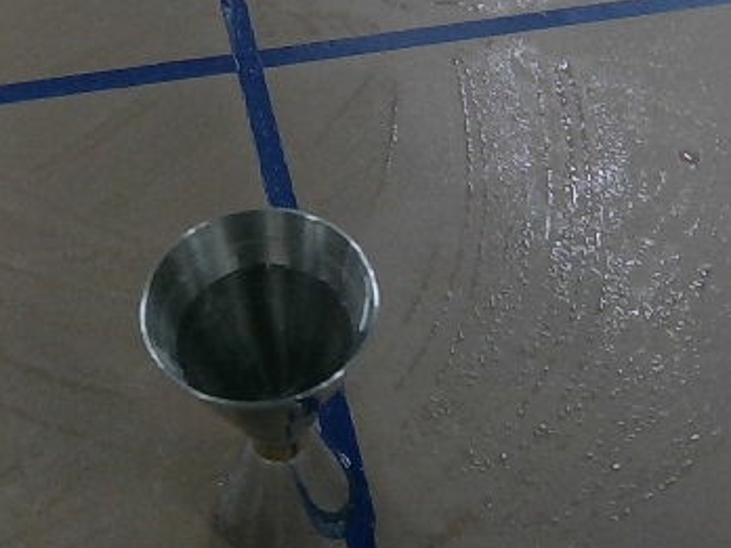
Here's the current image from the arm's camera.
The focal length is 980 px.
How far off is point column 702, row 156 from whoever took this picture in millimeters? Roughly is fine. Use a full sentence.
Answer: Point column 702, row 156 lies at roughly 375 mm from the camera.
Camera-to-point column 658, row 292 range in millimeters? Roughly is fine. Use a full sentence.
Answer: The camera sees point column 658, row 292 at a depth of 340 mm.
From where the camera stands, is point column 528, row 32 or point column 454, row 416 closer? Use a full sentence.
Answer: Of point column 528, row 32 and point column 454, row 416, the lower depth value goes to point column 454, row 416.
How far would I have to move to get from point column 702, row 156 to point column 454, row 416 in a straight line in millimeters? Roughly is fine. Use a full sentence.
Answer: The real-world distance between point column 702, row 156 and point column 454, row 416 is approximately 152 mm.
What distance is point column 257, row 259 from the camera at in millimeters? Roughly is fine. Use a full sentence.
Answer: Relative to the camera, point column 257, row 259 sits at a depth of 221 mm.
